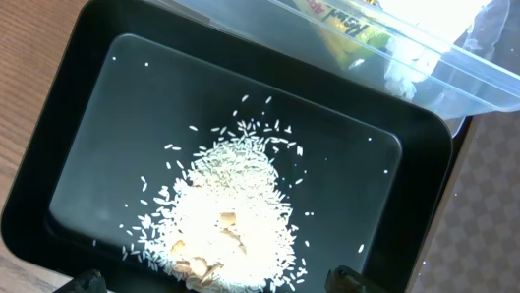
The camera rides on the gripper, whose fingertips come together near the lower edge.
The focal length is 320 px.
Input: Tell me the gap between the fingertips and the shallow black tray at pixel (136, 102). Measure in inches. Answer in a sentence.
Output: Right now, the shallow black tray at pixel (136, 102) is 7.2 in from the gripper tips.
